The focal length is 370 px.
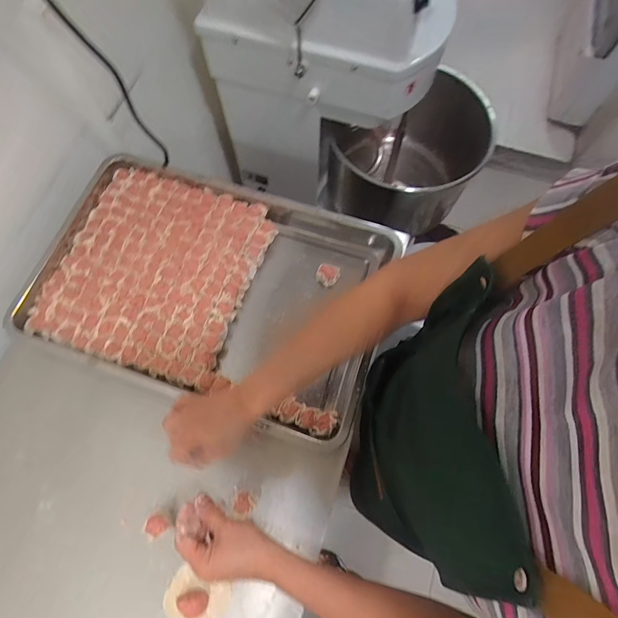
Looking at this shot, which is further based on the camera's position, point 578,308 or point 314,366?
point 314,366

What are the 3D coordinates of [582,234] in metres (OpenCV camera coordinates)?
(0.189, -0.052, 0.259)

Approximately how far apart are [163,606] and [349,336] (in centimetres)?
47.5

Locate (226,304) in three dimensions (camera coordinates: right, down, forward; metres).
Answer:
(-0.145, -0.007, 0.655)

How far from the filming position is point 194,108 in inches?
48.73

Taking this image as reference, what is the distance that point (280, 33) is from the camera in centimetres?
79.9

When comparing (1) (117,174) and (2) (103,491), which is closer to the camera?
(2) (103,491)

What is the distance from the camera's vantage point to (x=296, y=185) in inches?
53.02

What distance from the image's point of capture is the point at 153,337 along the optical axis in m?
0.633

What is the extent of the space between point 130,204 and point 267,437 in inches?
20.25

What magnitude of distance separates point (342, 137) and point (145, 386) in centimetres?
115.6

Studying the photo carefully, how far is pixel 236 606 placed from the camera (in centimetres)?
52.8

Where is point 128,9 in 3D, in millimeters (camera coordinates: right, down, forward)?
(-501, -829, 1037)

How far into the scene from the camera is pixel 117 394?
601mm

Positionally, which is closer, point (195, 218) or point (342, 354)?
point (342, 354)

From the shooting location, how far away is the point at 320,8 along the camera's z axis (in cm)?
73.5

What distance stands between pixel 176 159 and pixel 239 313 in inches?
37.74

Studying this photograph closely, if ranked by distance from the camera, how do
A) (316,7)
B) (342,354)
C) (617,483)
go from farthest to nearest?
1. (316,7)
2. (342,354)
3. (617,483)

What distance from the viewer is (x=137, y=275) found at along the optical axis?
0.673 metres

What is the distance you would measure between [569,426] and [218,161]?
1394 millimetres

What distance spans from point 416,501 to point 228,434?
0.223 meters

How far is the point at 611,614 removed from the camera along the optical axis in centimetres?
18.6

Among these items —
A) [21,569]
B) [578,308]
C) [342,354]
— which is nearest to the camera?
[578,308]
